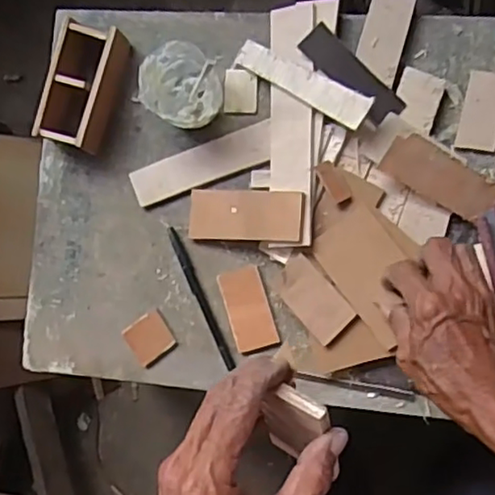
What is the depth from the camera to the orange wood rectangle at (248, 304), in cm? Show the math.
Opposite edges: (235, 269), (259, 348)
Actual size across the line of sight ≈ 7.5 cm
Size in pixels = √((259 − 235)² + (348 − 269)²) = 83 px
Focal length ≈ 640 px
Depth = focal length × actual size ÷ size in pixels = 640 × 7.5 ÷ 83 = 57.8 cm
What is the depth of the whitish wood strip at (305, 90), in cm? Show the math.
Opposite edges: (242, 46), (366, 116)
Actual size across the line of sight ≈ 12.3 cm
Size in pixels = √((366 − 242)² + (116 − 46)²) = 142 px
Depth = focal length × actual size ÷ size in pixels = 640 × 12.3 ÷ 142 = 55.4 cm
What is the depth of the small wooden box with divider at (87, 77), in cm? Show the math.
Opposite edges: (111, 26), (74, 147)
Actual size across the line of sight ≈ 11.6 cm
Size in pixels = √((111 − 74)² + (147 − 26)²) = 127 px
Depth = focal length × actual size ÷ size in pixels = 640 × 11.6 ÷ 127 = 58.5 cm
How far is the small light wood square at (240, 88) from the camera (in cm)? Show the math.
Opposite edges: (240, 68), (240, 114)
Actual size across the line of sight ≈ 4.1 cm
Size in pixels = 114 − 68 = 46 px
Depth = focal length × actual size ÷ size in pixels = 640 × 4.1 ÷ 46 = 57.0 cm
